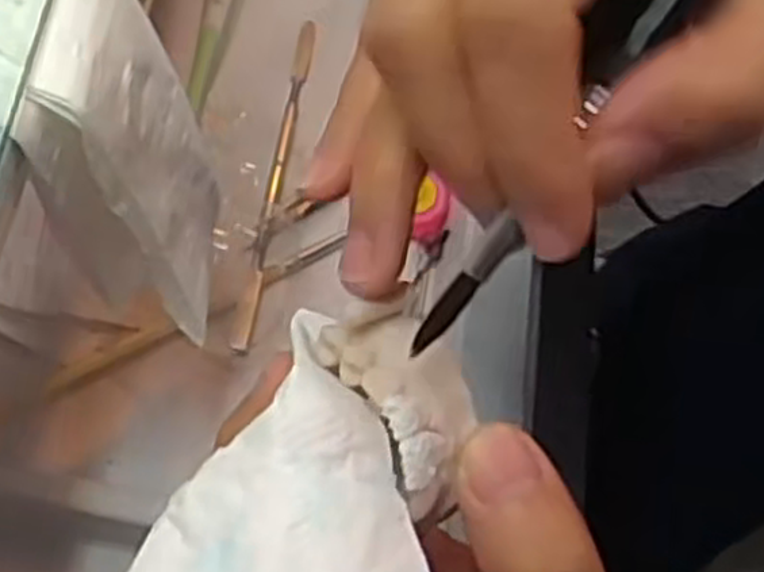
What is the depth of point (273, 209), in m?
0.40
